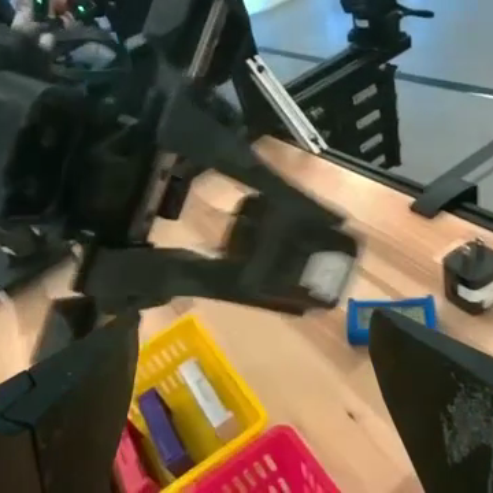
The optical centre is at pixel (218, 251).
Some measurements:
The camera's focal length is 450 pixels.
hey, could you tell me where the black plug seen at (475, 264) is compared to the gripper's fingertips? i'd like x, y, z in centimetres, with the camera's axes being x right, y down, z forward.
(16.9, -0.9, 19.6)
